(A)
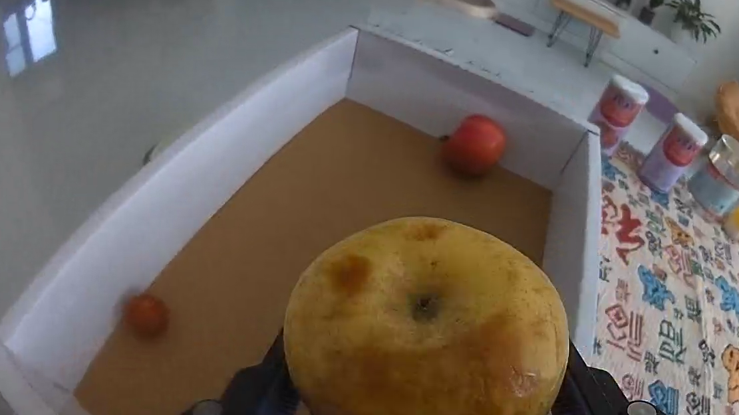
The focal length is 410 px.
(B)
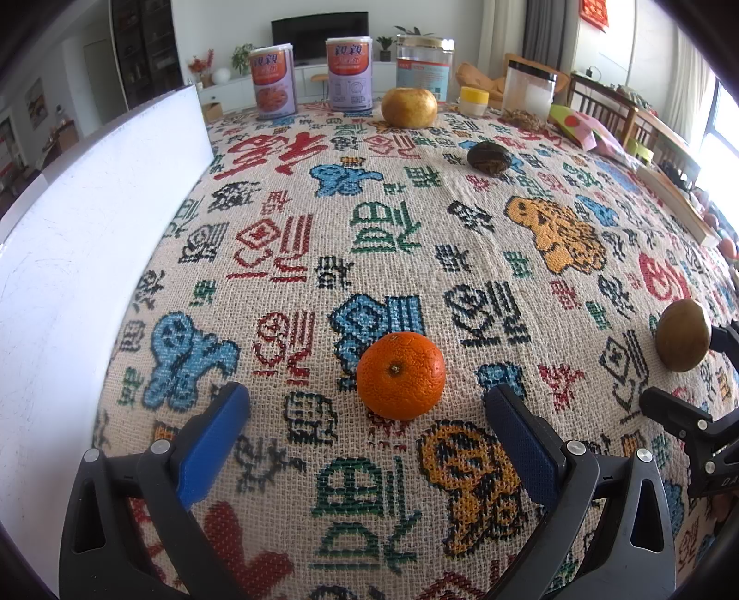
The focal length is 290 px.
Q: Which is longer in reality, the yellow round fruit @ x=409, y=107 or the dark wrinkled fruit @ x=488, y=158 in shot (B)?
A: yellow round fruit
